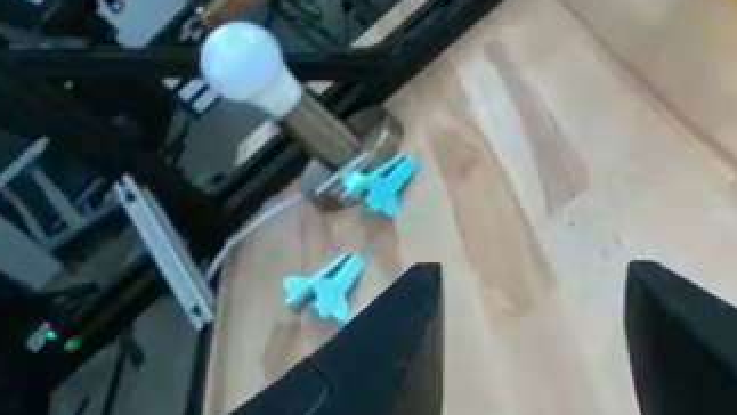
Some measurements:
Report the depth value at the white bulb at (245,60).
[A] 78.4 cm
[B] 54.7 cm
B
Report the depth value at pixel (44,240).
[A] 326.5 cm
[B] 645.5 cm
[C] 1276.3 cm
A
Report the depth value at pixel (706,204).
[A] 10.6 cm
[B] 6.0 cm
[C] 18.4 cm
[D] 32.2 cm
D
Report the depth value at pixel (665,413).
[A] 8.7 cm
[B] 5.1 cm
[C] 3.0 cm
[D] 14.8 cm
A
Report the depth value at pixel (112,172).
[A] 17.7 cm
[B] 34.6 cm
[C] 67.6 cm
C
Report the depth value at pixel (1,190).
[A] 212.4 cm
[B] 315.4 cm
B
